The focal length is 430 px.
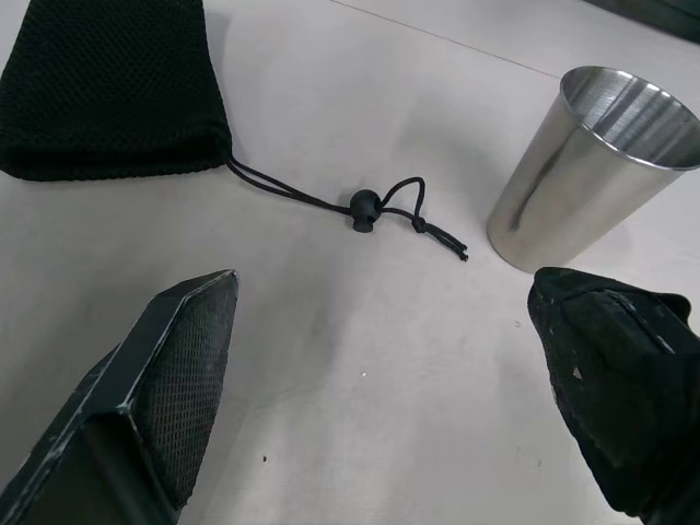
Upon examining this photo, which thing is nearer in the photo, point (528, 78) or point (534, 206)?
point (534, 206)

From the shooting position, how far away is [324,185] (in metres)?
0.210

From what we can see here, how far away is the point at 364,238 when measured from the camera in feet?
0.642

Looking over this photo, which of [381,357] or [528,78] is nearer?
[381,357]

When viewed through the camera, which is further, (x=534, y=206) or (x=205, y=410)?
(x=534, y=206)

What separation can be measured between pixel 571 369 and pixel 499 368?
9.7cm

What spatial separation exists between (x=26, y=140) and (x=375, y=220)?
0.147 metres

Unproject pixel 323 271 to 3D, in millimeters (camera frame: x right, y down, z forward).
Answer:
(-9, 5, 181)

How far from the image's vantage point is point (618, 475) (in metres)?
0.068

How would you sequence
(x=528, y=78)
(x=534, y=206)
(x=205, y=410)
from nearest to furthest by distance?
1. (x=205, y=410)
2. (x=534, y=206)
3. (x=528, y=78)

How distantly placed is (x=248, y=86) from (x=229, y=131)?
5.3cm

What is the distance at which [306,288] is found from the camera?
0.572 ft

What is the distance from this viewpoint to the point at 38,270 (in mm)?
152

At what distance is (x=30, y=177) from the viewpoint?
17.5 cm

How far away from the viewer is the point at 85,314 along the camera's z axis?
0.146 metres

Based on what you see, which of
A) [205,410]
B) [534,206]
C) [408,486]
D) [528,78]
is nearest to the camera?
[205,410]

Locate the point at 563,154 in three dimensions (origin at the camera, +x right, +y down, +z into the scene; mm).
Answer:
(87, -42, 173)

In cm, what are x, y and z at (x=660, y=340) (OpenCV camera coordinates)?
(4.7, 1.2, 6.4)

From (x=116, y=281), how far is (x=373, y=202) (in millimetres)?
112

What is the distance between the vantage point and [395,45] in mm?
305

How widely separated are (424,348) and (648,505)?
0.355ft

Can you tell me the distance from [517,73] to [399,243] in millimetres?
200

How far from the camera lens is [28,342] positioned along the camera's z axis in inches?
5.39
